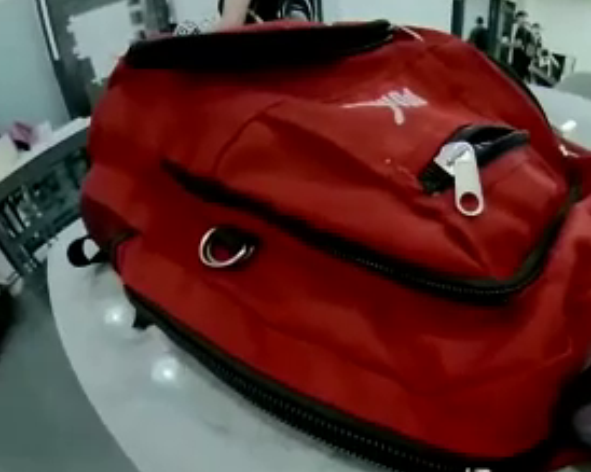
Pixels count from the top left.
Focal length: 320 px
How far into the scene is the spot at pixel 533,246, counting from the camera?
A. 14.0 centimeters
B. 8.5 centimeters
A.
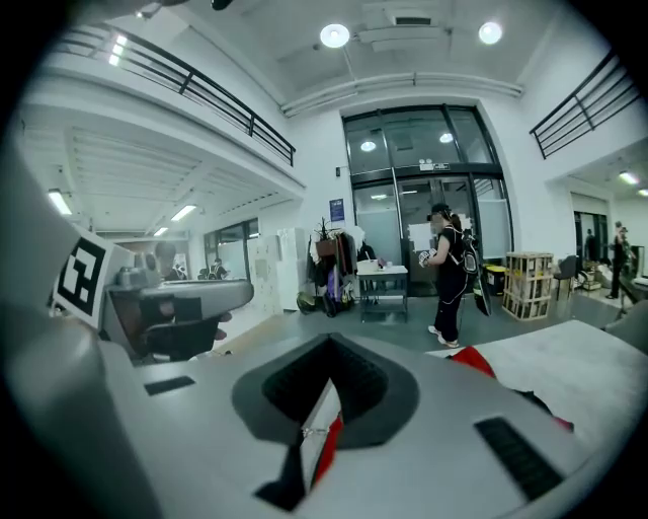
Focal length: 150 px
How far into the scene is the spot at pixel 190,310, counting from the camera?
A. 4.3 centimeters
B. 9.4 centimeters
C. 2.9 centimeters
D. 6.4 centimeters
B.
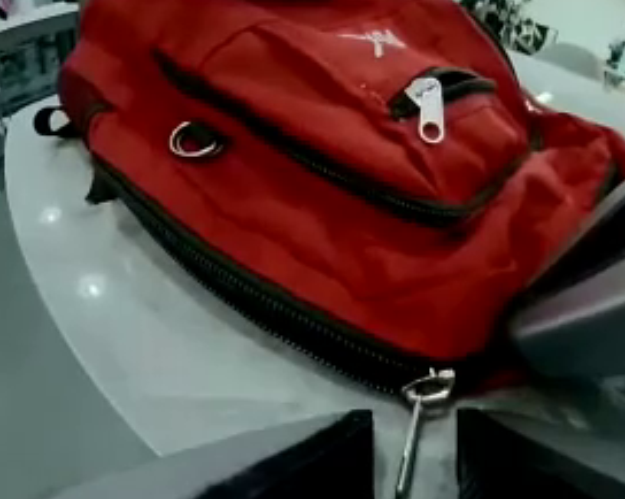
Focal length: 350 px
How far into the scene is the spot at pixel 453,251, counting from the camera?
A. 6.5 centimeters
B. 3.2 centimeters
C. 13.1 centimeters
C.
